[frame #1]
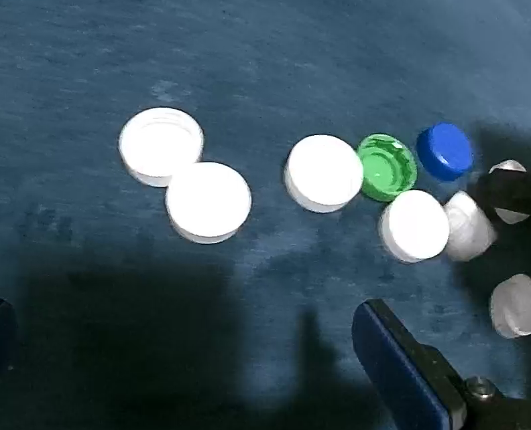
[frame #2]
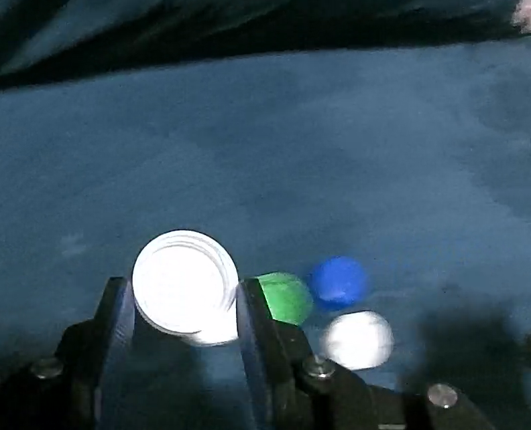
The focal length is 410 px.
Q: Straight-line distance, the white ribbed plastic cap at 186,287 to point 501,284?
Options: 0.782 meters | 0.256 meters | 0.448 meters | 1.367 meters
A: 0.256 meters
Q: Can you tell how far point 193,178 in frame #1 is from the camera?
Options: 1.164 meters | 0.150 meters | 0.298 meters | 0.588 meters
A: 0.150 meters
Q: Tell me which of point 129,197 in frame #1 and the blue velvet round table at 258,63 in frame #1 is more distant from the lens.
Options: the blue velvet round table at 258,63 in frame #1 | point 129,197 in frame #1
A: the blue velvet round table at 258,63 in frame #1
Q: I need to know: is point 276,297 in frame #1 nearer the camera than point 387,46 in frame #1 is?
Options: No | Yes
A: Yes
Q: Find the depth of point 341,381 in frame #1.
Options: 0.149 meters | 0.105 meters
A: 0.149 meters
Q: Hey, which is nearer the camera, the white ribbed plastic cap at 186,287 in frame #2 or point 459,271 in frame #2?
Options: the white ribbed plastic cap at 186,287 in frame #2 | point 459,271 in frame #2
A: the white ribbed plastic cap at 186,287 in frame #2
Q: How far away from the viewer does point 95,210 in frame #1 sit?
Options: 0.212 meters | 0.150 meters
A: 0.150 meters
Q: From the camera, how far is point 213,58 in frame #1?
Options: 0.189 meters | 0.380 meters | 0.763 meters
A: 0.189 meters
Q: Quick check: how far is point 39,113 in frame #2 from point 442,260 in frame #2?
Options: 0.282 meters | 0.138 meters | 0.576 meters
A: 0.282 meters
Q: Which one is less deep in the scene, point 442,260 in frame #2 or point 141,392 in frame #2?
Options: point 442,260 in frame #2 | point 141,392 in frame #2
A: point 141,392 in frame #2
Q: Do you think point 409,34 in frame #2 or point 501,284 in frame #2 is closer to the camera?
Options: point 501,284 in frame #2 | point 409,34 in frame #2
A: point 501,284 in frame #2
